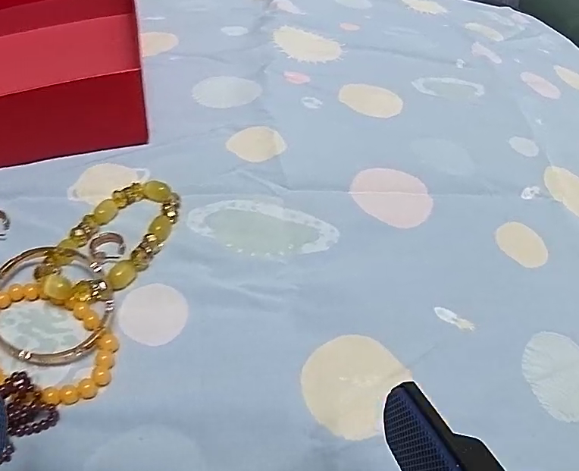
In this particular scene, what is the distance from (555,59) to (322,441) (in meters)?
0.52

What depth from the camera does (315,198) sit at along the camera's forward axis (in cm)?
24.7

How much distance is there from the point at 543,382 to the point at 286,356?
4.74 inches

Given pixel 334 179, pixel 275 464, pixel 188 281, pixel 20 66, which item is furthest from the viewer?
pixel 20 66

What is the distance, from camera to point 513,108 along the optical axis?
13.98 inches

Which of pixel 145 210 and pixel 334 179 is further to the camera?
pixel 334 179

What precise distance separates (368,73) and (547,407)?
0.28 meters

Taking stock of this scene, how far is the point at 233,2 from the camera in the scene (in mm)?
450

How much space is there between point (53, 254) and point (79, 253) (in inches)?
0.52

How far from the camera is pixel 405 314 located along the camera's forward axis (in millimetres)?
204

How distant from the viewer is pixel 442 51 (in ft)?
1.35

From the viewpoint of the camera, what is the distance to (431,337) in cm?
19.7

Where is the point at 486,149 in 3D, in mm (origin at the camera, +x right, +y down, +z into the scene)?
(140, -60, 305)

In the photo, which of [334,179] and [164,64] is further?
[164,64]

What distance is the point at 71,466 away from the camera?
0.456 feet

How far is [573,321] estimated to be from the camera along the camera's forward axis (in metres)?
0.21

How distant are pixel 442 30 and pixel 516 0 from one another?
2.848 ft

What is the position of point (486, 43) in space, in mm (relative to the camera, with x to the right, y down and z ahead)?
(222, -206, 451)

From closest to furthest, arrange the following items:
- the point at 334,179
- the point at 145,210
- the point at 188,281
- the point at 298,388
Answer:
the point at 298,388 → the point at 188,281 → the point at 145,210 → the point at 334,179

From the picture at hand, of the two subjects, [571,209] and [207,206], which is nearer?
[207,206]

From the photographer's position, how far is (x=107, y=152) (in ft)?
0.84

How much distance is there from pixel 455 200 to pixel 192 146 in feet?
0.51

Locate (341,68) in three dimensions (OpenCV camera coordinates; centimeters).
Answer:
(4.5, -13.2, 35.8)
